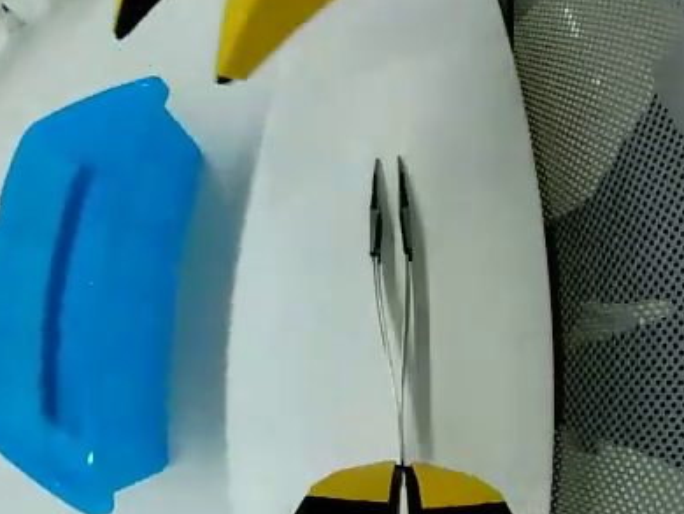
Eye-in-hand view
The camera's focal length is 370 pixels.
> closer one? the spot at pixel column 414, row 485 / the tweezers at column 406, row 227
the spot at pixel column 414, row 485
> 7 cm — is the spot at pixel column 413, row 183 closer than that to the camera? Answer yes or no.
no
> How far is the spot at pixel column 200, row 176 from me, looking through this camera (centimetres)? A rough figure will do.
17 cm
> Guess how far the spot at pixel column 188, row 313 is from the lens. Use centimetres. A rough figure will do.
15 cm
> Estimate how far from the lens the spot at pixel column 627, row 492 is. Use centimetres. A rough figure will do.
10 cm
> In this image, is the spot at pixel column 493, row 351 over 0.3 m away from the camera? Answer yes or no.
no
